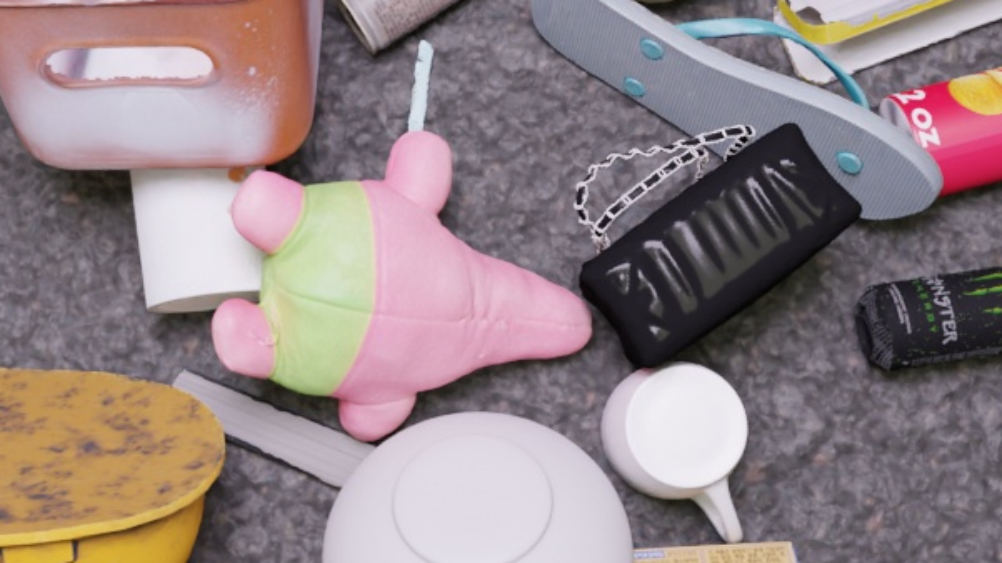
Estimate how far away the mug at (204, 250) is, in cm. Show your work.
Opposite edges: (194, 169), (194, 313)
Real size ≈ 8.8 cm
Apparent size = 313 - 169 = 144 px
Focal length ≈ 1530 px
Distance = focal length × real size / apparent size = 1530 × 8.8 / 144 = 93.5 cm
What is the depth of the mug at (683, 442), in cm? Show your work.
Opposite edges: (722, 376), (723, 539)
Real size ≈ 9.4 cm
Apparent size = √((723 - 722)² + (539 - 376)²) = 163 px
Distance = focal length × real size / apparent size = 1530 × 9.4 / 163 = 88.2 cm
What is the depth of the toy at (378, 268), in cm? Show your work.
Opposite edges: (233, 201), (590, 337)
Real size ≈ 22.4 cm
Apparent size = √((590 - 233)² + (337 - 201)²) = 382 px
Distance = focal length × real size / apparent size = 1530 × 22.4 / 382 = 89.7 cm
